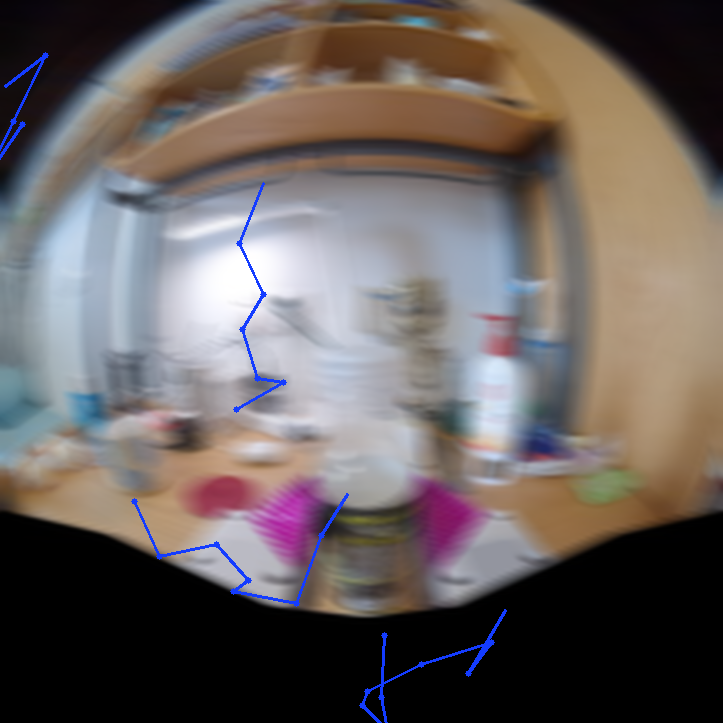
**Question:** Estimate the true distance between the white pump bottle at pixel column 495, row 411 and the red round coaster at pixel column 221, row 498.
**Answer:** About 358 mm

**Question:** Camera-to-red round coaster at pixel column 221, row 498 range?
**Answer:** About 269 mm

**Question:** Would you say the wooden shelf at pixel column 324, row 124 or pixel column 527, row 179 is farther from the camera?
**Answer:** Pixel column 527, row 179

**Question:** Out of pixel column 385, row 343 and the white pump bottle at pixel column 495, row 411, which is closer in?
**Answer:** The white pump bottle at pixel column 495, row 411

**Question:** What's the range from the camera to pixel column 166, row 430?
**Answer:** About 433 mm

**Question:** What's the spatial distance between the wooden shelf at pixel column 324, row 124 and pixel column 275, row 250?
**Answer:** About 283 mm

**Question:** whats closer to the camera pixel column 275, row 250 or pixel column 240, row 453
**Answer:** Pixel column 240, row 453

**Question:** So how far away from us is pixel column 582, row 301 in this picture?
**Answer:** About 333 mm

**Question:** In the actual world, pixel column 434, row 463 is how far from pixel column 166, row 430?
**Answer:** About 483 mm

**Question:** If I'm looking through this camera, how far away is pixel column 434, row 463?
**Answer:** About 364 mm

